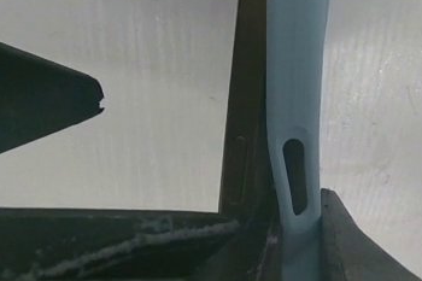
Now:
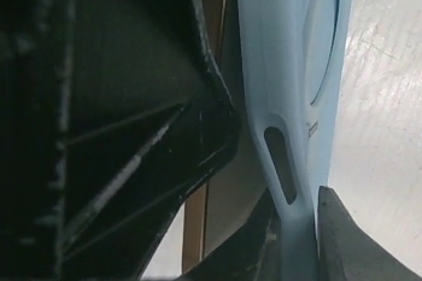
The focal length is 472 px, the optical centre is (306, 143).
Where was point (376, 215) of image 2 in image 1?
[342, 168]
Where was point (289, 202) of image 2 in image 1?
moved
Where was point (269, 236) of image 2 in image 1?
on the gripper
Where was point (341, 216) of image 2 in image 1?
on the gripper
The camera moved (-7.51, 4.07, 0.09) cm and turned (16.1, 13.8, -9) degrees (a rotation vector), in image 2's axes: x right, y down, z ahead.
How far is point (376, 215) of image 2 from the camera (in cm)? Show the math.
In image 1: (342, 168)
Lens distortion: small
Without the rotation = (342, 168) rotated by (-16.1, -13.8, 9) degrees = (210, 304)
Shift in x = 210 - 376 = -166 px
Pixels from centre = 210 - 306 = -96 px
Depth = (focal length × move right - pixels from centre × move ahead) / shift = (472 × (-7.51) - (-96) × 0.09) / (-166) = (-3544.72 - (-8.64)) / (-166) = -3536.08 / (-166) = 21.3 cm
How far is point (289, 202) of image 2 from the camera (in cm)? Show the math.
In image 1: it moved, so can't triangulate
Depth by eye ≈ 11.3 cm
